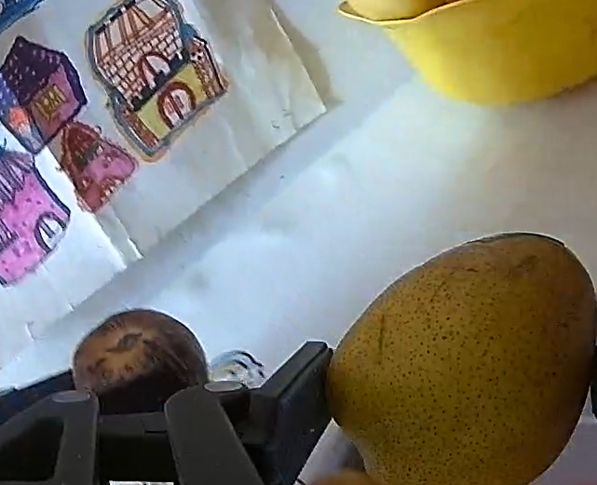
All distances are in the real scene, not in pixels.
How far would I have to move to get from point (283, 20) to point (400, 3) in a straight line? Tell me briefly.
approx 13.5 cm

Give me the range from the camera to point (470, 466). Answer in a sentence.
It's about 12.3 cm away.

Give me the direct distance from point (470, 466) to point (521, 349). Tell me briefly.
Close to 2.5 cm.

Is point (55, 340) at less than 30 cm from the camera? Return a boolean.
false

